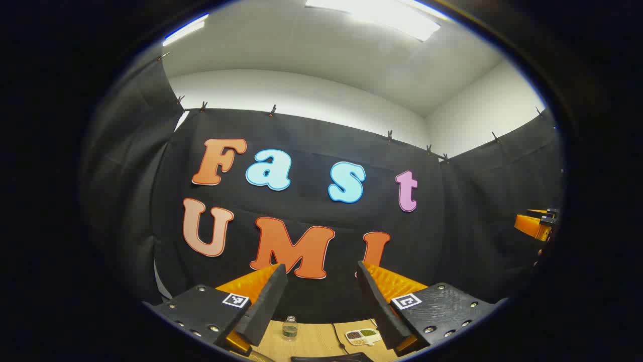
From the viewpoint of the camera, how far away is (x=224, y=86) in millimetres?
1245

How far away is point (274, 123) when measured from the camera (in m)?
0.79

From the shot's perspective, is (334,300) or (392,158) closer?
(334,300)

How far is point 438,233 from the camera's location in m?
0.78

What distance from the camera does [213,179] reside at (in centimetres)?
61.1

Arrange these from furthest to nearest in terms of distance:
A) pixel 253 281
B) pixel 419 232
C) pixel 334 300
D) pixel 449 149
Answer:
pixel 449 149, pixel 419 232, pixel 334 300, pixel 253 281

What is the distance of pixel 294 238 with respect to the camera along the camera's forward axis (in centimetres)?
60.6

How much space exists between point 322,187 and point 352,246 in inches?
12.70

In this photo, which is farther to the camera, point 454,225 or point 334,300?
point 454,225

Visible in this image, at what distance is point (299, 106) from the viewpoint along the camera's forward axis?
4.381 feet

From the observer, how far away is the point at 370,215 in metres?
0.70

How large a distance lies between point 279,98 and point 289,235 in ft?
4.61

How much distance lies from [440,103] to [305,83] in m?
1.66

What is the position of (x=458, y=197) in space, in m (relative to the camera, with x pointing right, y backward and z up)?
(0.946, -0.801, -0.114)

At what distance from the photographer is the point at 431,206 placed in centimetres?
82.9

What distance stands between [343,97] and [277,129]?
112.2 cm

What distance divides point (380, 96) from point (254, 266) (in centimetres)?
217.1

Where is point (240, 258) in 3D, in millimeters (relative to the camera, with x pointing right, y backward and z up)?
(-340, -552, -363)

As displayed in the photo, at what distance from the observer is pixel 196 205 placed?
56.1cm

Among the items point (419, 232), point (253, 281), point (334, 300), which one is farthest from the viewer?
point (419, 232)

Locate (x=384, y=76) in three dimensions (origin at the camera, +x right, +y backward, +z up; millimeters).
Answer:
(687, -1282, 1317)

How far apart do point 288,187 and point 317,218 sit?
0.628 feet
